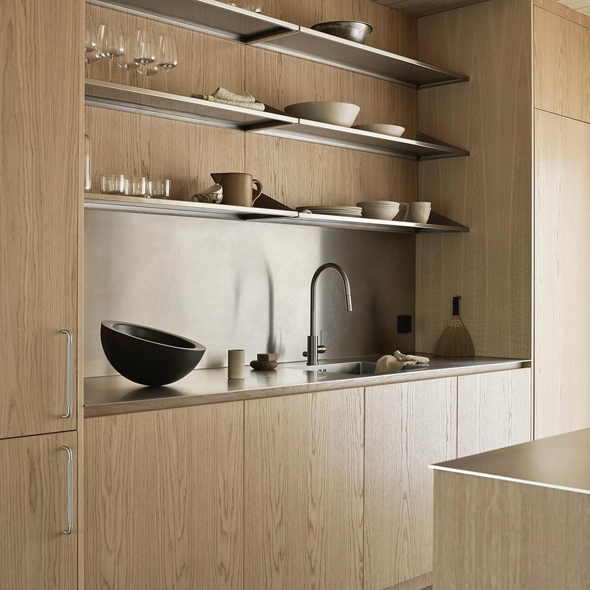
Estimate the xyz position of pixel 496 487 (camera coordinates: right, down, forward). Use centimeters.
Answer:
(41, 40, 168)

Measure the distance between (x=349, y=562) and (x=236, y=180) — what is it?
1.47 metres

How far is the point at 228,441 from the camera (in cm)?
257

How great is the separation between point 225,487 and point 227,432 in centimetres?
17

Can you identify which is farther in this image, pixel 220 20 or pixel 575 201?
pixel 575 201

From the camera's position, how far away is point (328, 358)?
3.83 metres

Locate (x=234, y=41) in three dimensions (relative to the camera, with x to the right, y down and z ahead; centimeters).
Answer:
(-25, -104, 337)

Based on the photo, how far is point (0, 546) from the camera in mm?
2006

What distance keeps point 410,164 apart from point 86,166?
6.78ft

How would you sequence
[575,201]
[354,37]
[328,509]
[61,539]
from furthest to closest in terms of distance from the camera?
1. [575,201]
2. [354,37]
3. [328,509]
4. [61,539]

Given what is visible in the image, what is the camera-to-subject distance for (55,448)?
2115 mm

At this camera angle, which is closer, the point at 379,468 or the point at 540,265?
the point at 379,468

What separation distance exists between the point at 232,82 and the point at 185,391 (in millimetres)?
1428

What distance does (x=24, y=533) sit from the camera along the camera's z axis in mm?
2055

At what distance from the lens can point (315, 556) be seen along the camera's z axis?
2.87 m

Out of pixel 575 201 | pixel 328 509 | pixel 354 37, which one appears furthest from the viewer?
pixel 575 201

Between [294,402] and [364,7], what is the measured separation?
7.03 feet

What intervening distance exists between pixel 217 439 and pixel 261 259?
1.15m

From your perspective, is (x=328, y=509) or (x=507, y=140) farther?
(x=507, y=140)

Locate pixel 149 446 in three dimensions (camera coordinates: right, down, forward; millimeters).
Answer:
(-420, 437, 2363)

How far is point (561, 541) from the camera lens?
1.60 metres

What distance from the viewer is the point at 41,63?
2.09 metres

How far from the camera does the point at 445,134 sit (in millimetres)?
4191
